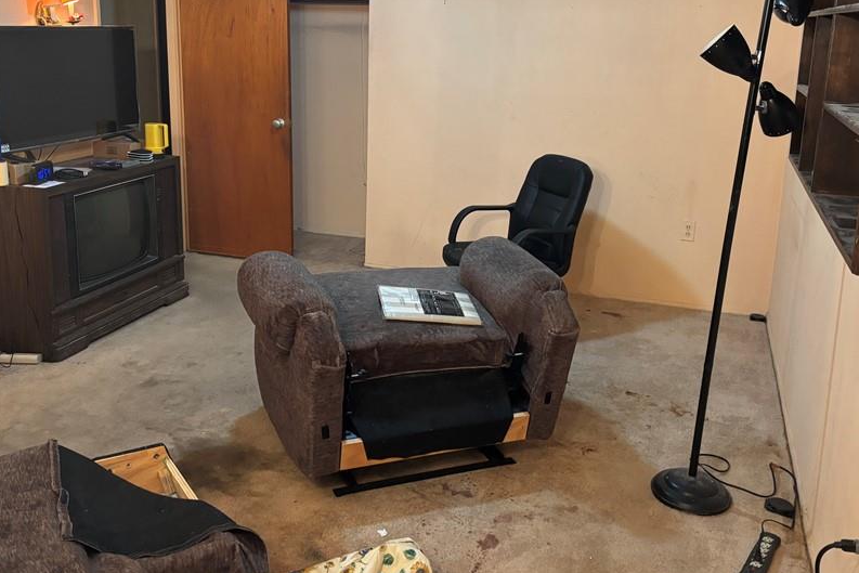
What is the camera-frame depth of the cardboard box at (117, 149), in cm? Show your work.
Opposite edges: (94, 151), (141, 145)
Actual span across the view ≈ 25.9 cm
Span in pixels = √((141 − 94)² + (151 − 145)²) = 47 px
Focal length ≈ 830 px
Depth = focal length × actual span ÷ span in pixels = 830 × 25.9 ÷ 47 = 457.4 cm
